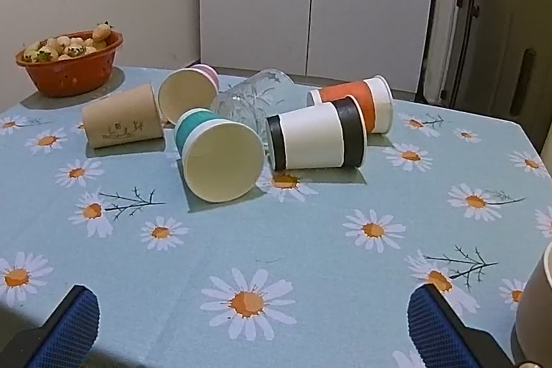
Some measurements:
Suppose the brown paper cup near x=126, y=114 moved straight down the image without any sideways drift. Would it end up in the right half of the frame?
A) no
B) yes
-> A
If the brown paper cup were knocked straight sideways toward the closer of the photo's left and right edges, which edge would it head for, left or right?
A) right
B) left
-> B
